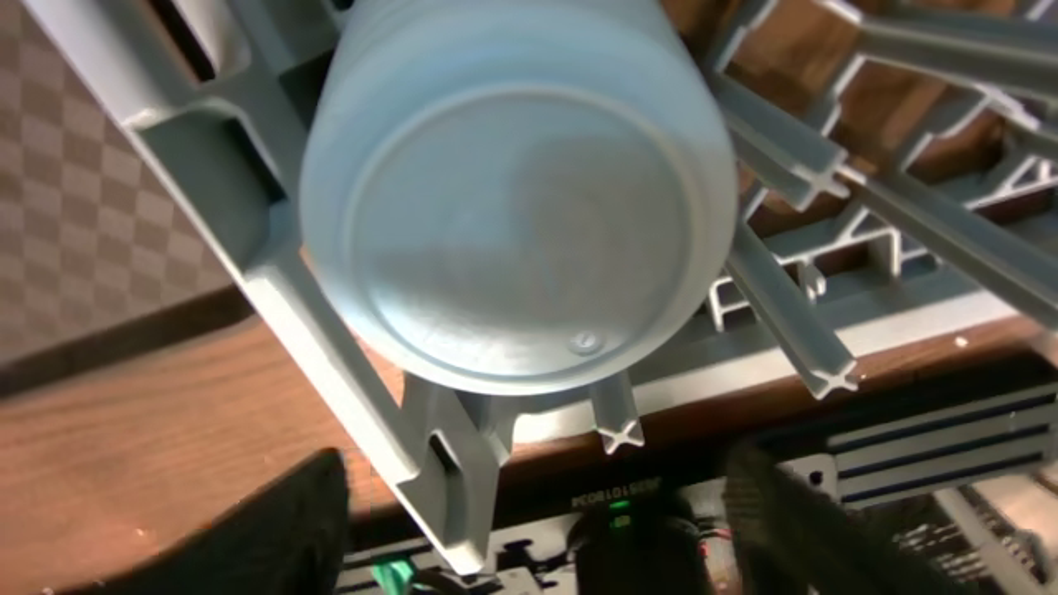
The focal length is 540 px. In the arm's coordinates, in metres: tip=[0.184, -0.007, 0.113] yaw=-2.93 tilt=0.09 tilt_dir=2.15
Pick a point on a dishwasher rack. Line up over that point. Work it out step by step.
Dishwasher rack: pixel (215, 182)
Spot straight below the gripper: (515, 222)
Offset right in the image ≈ -0.058 m
Offset up in the image ≈ 0.045 m
Image right, in the arm's axes = (cos(yaw), sin(yaw)) = (cos(-2.93), sin(-2.93)) = (-0.978, -0.210)
Image up, in the arm's axes = (-sin(yaw), cos(yaw)) = (0.210, -0.978)
Move = offset right × image right + offset up × image up = -0.058 × (-0.978, -0.210) + 0.045 × (0.210, -0.978) = (0.066, -0.032) m
Target = tip + move = (0.184, -0.007) + (0.066, -0.032) = (0.250, -0.039) m
Distance to move = √(0.066² + (-0.032)²) = 0.073 m
Lined up before moving (within 0.02 m)? 0.073 ≥ 0.02, so no
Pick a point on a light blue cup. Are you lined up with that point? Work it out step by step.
Light blue cup: pixel (521, 182)
Spot straight below the gripper: (515, 222)
Offset right in the image ≈ 0.000 m
Offset up in the image ≈ 0.056 m
Image right, in the arm's axes = (cos(yaw), sin(yaw)) = (cos(-2.93), sin(-2.93)) = (-0.978, -0.210)
Image up, in the arm's axes = (-sin(yaw), cos(yaw)) = (0.210, -0.978)
Move = offset right × image right + offset up × image up = 0.000 × (-0.978, -0.210) + 0.056 × (0.210, -0.978) = (0.012, -0.055) m
Target = tip + move = (0.184, -0.007) + (0.012, -0.055) = (0.196, -0.062) m
Distance to move = √(0.012² + (-0.055)²) = 0.056 m
Lined up (within 0.02 m)? 0.056 ≥ 0.02, so no
